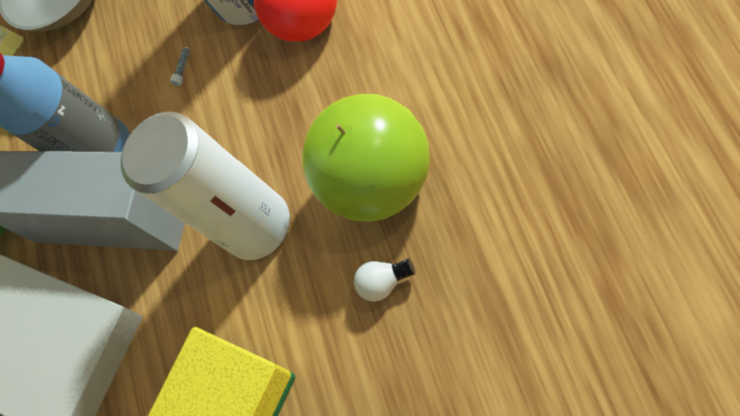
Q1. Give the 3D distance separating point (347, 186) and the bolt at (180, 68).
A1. 23.3 centimeters

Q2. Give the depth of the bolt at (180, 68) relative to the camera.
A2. 74.7 centimeters

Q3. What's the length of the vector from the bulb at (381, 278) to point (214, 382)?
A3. 12.5 centimeters

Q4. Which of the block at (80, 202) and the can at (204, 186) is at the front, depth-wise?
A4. The can

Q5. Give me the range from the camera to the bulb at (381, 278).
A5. 60.1 centimeters

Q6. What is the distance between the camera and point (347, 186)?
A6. 58.4 centimeters

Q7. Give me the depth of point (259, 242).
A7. 64.1 centimeters

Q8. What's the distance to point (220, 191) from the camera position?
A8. 58.1 centimeters

